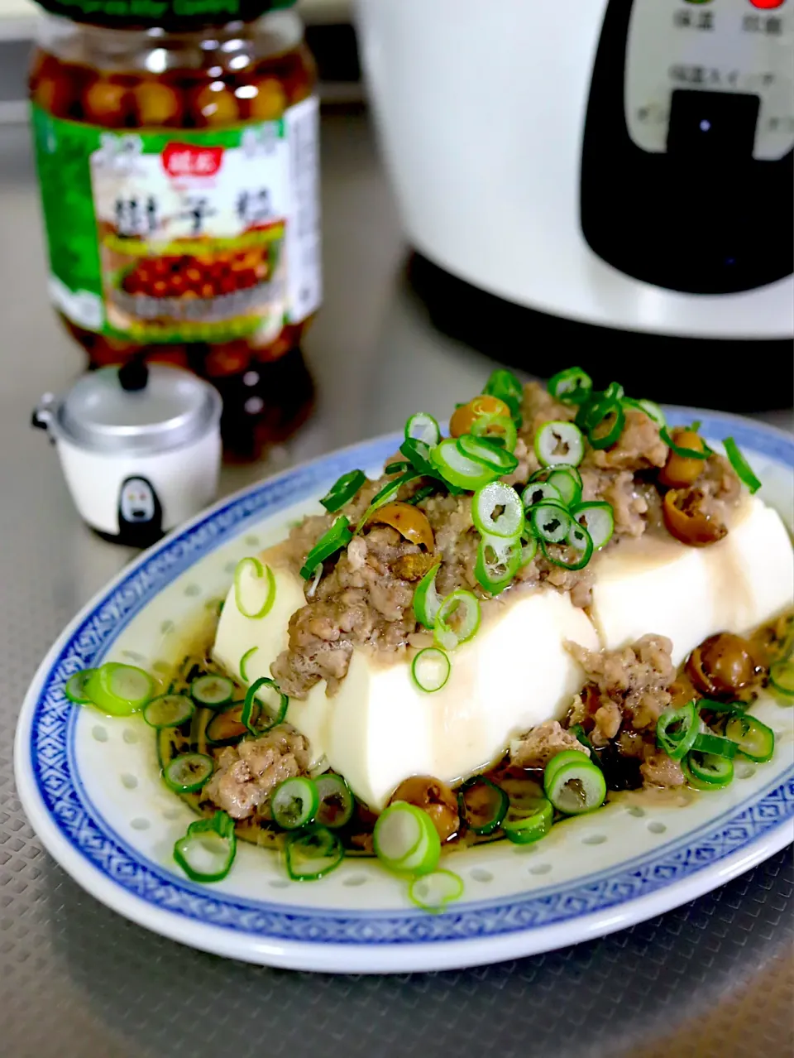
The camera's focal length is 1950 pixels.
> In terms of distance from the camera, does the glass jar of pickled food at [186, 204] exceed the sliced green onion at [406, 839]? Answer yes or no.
yes
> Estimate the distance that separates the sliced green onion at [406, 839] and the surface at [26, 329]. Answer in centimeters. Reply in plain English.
The real-world distance between the sliced green onion at [406, 839] and the surface at [26, 329] is approximately 29 centimeters.
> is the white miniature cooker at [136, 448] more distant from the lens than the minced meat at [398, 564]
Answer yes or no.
yes
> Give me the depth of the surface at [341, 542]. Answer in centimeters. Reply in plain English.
The surface at [341, 542] lies at roughly 43 centimeters from the camera.
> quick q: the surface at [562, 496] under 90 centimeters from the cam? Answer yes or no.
yes
